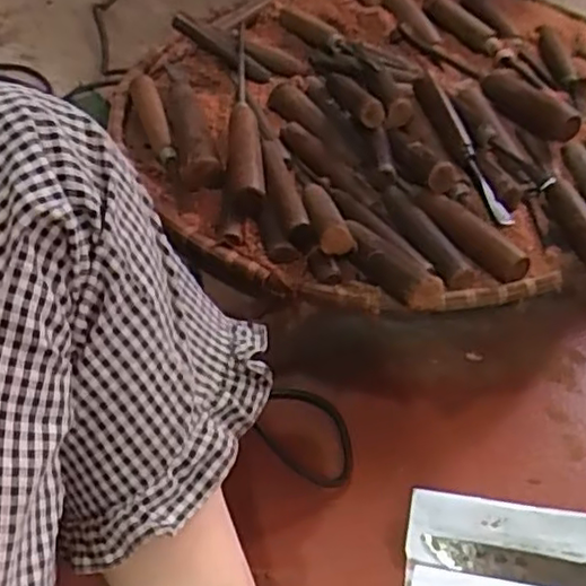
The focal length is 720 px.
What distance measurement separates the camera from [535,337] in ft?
2.17

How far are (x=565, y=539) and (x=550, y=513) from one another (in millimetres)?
20

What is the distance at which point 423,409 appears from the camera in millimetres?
605

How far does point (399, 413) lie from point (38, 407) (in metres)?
0.34

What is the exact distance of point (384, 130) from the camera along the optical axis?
0.64 m

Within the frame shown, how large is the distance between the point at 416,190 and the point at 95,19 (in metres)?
0.55

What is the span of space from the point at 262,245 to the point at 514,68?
383 mm

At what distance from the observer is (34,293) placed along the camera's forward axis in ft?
1.09

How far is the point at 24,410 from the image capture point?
333 mm

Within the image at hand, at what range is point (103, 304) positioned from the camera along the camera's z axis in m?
0.37

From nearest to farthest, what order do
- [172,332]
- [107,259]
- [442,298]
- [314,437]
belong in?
1. [107,259]
2. [172,332]
3. [442,298]
4. [314,437]

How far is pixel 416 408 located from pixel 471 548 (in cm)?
12.8

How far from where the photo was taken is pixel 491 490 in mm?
557

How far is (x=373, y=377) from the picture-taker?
0.62 metres

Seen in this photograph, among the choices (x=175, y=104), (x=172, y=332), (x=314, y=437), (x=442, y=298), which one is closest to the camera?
(x=172, y=332)

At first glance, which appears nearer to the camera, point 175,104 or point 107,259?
point 107,259

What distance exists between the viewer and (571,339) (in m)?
0.66

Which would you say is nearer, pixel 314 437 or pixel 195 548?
pixel 195 548

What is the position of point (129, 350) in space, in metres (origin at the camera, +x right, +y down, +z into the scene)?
(-0.085, 0.030, 0.376)

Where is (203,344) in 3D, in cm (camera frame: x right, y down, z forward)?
(-5.4, 3.2, 43.7)

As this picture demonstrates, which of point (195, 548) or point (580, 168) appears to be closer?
point (195, 548)

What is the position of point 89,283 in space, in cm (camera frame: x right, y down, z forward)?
(-10.1, -0.4, 36.0)

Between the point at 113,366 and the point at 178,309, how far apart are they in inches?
2.18
